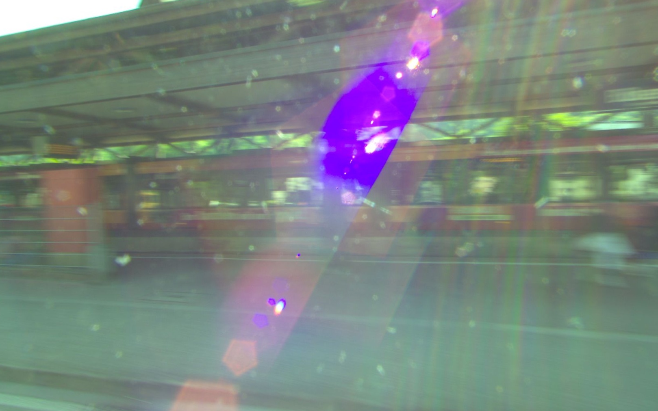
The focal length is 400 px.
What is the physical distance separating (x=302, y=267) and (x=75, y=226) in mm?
4341

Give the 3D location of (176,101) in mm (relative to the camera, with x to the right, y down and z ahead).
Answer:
(-2703, -1761, 6992)

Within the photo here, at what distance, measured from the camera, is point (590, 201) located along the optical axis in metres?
13.0

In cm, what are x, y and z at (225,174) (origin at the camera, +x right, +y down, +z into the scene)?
(-419, -122, 1607)

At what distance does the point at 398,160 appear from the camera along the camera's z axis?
1458cm

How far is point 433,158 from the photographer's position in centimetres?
1429

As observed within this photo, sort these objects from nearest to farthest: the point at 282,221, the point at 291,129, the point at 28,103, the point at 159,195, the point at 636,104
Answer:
the point at 636,104 → the point at 28,103 → the point at 282,221 → the point at 159,195 → the point at 291,129

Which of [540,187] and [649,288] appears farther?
[540,187]

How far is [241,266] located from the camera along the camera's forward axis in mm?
8334

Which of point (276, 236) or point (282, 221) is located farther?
point (282, 221)

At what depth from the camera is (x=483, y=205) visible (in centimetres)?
1384

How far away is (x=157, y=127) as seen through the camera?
964 centimetres

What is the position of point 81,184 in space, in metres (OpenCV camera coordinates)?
(-4.62, -0.37, 7.38)

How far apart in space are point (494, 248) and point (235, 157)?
1033 centimetres

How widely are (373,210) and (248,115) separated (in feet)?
24.3

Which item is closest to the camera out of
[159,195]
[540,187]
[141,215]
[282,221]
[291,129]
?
[540,187]

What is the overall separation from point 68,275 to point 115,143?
21021 mm

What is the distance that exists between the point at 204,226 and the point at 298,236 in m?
5.58

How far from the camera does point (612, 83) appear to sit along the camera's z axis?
5.83m

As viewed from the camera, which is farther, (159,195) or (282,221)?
(159,195)

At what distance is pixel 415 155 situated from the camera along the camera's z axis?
14415 millimetres

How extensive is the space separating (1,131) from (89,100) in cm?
532

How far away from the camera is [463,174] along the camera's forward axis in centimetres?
1400
